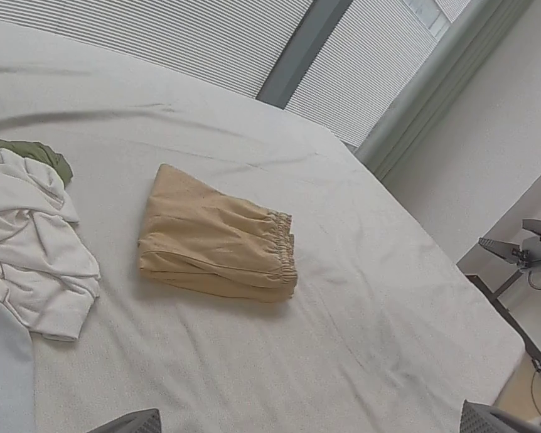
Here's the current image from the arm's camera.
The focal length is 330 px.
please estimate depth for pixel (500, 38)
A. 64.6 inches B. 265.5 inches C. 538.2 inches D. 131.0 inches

A.

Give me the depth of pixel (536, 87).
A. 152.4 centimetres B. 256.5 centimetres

A.

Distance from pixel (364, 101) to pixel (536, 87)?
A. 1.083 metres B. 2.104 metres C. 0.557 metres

A.

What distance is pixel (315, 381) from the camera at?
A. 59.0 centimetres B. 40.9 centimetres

B.

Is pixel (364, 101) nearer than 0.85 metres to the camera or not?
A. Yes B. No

B.

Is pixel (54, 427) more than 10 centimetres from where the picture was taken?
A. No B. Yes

B.

